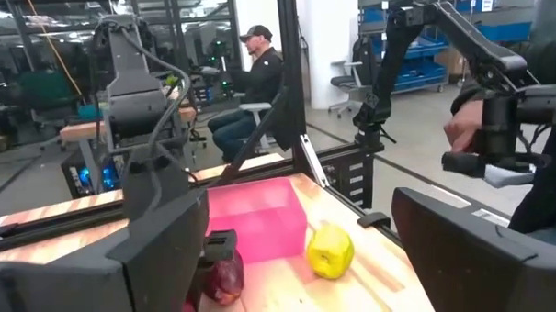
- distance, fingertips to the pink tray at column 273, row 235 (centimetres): 40
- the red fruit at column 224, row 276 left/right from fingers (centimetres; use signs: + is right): -9
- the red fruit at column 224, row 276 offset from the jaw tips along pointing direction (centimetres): 23
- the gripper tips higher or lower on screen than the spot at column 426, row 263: higher
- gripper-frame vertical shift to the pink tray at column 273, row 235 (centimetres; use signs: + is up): -25
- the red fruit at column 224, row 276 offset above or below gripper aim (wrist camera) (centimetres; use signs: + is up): -25
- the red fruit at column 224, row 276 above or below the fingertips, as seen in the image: below
